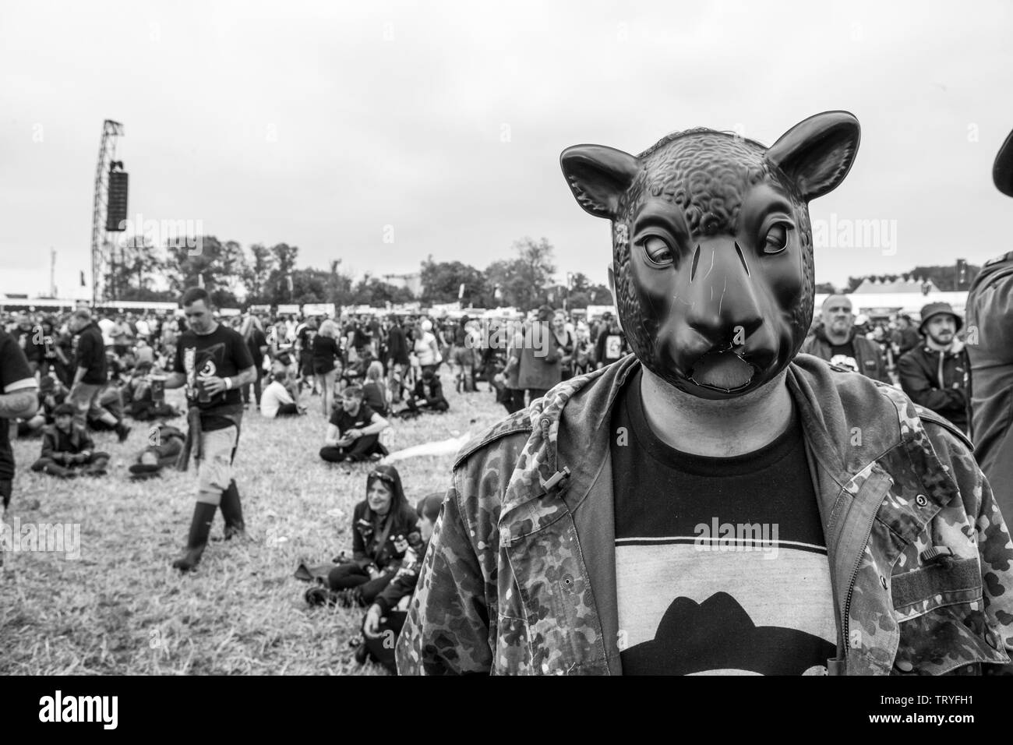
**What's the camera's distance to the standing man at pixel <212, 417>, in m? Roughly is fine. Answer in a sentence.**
The distance between the lens and the standing man at pixel <212, 417> is 4.90 m.

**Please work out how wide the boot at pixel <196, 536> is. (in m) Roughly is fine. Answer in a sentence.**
Side to side, the width of the boot at pixel <196, 536> is about 0.11 m.

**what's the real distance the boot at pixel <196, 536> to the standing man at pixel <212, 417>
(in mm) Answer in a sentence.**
Taking depth into account, the boot at pixel <196, 536> and the standing man at pixel <212, 417> are 730 mm apart.

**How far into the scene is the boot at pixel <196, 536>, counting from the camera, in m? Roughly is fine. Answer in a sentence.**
The distance between the lens and the boot at pixel <196, 536> is 4.97 m.

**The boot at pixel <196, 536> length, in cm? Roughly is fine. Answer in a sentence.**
End to end, the boot at pixel <196, 536> spans about 43 cm.

